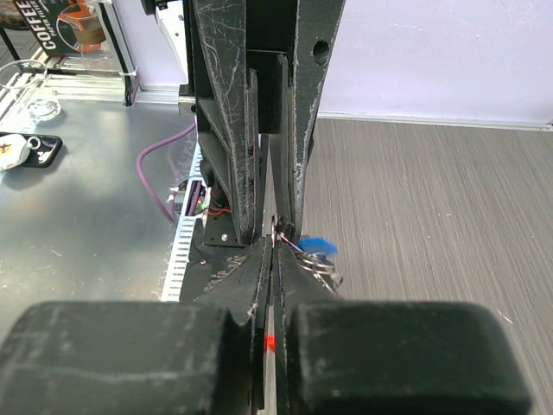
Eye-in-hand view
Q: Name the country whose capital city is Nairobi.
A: Nairobi is the capital of Kenya.
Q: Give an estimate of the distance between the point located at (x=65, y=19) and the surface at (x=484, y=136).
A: About 971 millimeters.
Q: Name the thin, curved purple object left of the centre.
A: A purple cable
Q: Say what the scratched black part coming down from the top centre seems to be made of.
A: It seems to be made of black-coated metal, with scratches along its edges.
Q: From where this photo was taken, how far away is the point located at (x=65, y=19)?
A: About 762 millimeters.
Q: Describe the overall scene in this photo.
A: A close-up view shows dark gripper fingers at the bottom edge, meeting a scuffed black mechanical part that comes down from above. Behind them are a grey surface on the left, a streaky grey-brown surface on the right and a pale lilac wall. A purple cable and a dark package with the word "coffee" on it are on the left side.
